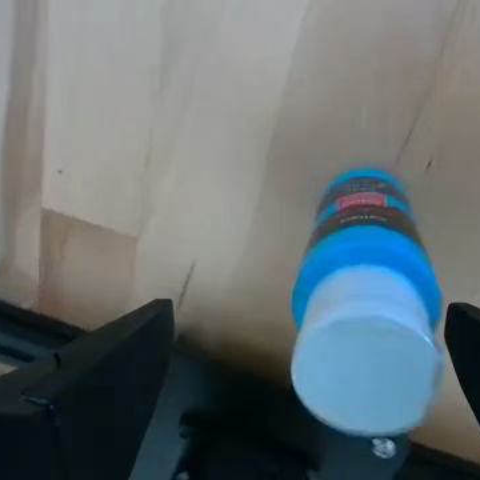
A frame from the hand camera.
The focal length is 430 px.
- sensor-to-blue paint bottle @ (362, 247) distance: 9.5 centimetres
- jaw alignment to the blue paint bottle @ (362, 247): 1.0 centimetres to the right, then 2.2 centimetres up
